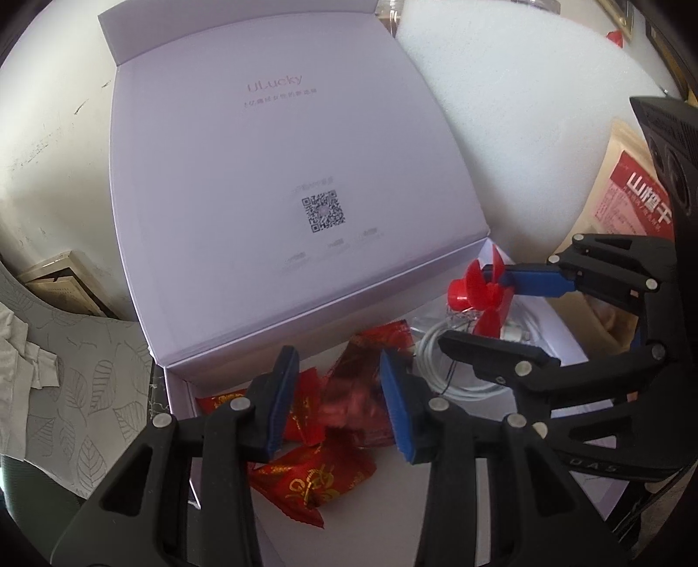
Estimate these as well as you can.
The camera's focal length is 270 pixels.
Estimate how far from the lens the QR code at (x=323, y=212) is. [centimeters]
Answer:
13.4 cm.
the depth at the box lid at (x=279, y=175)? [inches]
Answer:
5.0 in.
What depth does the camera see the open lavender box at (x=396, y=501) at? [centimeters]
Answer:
11.6 cm.
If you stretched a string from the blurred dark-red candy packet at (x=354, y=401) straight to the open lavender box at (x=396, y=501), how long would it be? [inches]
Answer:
3.0 in.
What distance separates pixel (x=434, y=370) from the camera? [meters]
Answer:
0.145 m.
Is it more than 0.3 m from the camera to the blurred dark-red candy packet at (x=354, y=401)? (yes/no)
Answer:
No.
